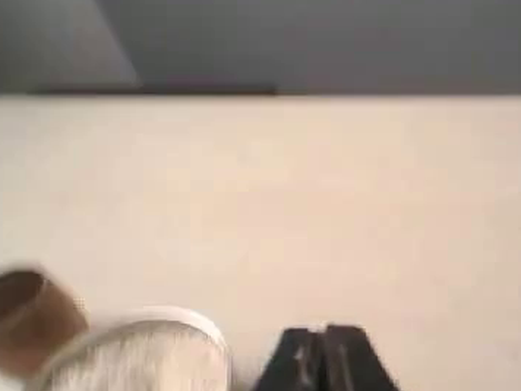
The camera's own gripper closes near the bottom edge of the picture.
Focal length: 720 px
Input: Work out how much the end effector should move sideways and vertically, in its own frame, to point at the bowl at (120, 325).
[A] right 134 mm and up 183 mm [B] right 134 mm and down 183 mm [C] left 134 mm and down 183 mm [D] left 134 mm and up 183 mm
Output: C
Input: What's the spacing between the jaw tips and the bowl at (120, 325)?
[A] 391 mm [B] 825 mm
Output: A
